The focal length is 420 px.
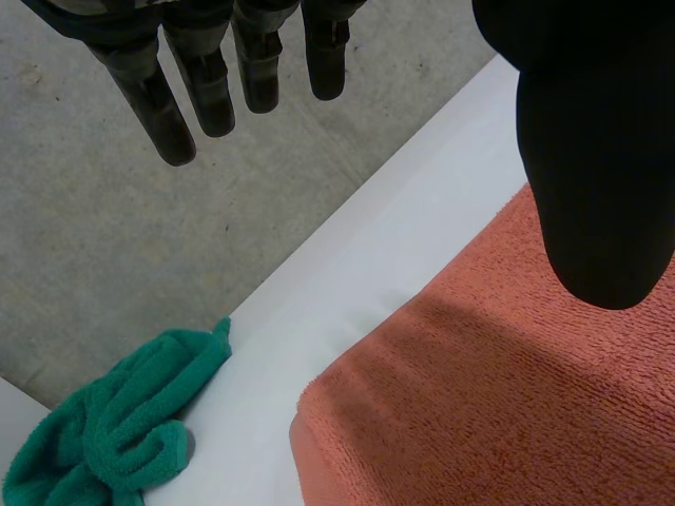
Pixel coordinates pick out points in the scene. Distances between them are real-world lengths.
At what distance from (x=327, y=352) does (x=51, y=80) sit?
0.525 metres

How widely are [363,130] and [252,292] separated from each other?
320 millimetres

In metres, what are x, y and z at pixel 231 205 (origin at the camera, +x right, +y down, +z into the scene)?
(-0.164, -0.079, 0.633)

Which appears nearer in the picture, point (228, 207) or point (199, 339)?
point (199, 339)

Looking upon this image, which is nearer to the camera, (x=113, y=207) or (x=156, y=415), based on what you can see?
(x=156, y=415)

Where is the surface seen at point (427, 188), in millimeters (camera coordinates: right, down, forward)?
(98, -75, 456)

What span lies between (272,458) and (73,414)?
0.262 meters

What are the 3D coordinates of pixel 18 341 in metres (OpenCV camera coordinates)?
(-0.444, 0.118, 0.570)

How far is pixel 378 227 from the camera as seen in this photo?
0.474 metres

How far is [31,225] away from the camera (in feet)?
1.821

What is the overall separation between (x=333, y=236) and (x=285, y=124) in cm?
20.4

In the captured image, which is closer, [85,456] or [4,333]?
[85,456]

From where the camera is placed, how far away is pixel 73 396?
418 mm

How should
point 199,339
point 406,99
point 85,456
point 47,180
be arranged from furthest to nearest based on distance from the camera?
point 406,99
point 47,180
point 199,339
point 85,456

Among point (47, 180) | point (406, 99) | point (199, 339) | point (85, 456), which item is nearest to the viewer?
point (85, 456)

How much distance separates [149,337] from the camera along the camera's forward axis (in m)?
0.622

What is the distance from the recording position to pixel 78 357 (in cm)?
59.6

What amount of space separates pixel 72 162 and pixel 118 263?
149 mm

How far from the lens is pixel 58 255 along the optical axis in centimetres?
57.0

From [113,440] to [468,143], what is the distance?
0.464 metres

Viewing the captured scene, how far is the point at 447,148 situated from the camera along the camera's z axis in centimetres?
51.6

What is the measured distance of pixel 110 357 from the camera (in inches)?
23.99

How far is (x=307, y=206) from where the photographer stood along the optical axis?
67.0 cm
